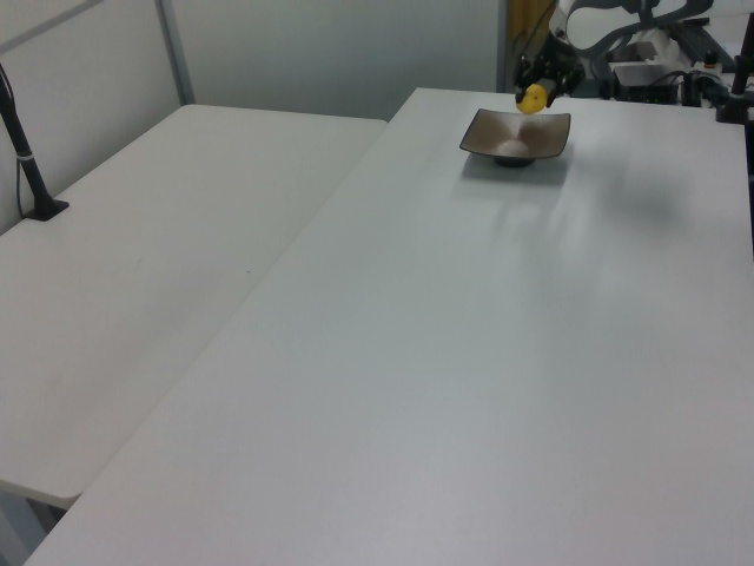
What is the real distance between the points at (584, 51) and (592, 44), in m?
0.020
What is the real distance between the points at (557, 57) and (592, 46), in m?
0.186
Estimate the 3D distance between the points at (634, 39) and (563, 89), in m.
0.253
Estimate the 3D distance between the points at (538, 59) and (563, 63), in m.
0.053
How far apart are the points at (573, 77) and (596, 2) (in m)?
0.295
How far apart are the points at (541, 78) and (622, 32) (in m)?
0.295
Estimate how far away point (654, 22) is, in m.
1.119
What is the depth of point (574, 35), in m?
1.213
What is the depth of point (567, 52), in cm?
137.1
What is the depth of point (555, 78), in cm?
145.6
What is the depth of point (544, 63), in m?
1.422
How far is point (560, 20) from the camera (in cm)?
133.1
